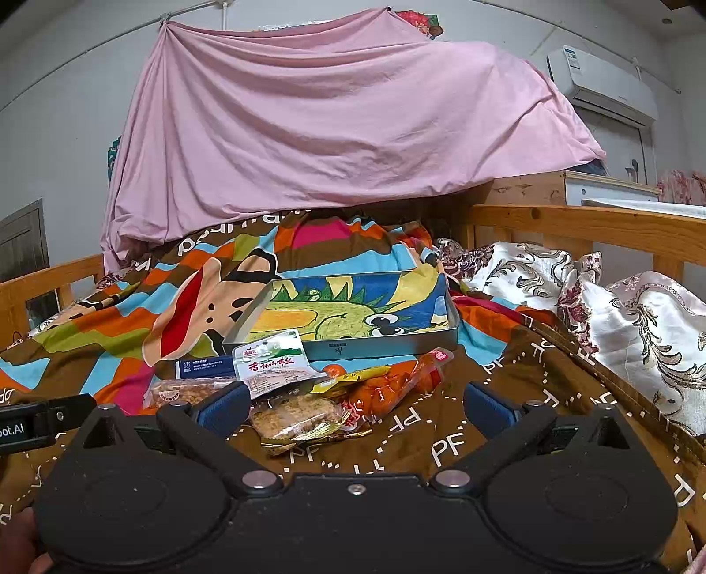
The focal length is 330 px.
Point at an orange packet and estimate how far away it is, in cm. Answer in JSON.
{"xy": [397, 384], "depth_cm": 32.6}
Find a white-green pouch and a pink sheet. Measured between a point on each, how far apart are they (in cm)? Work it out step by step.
White-green pouch: pixel (274, 364), depth ≈ 42.3 cm
Pink sheet: pixel (331, 123), depth ≈ 81.9 cm
Offset in the image plane ≈ 58.3 cm
Depth offset = 81.9 − 42.3 = 39.6 cm
Distance = √(offset in the image plane² + depth offset²) = √(58.3² + 39.6²) = 70.5 cm
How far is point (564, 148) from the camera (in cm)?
67.7
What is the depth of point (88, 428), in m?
0.06
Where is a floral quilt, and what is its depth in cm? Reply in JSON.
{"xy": [618, 309], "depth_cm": 27.7}
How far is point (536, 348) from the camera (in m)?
0.31
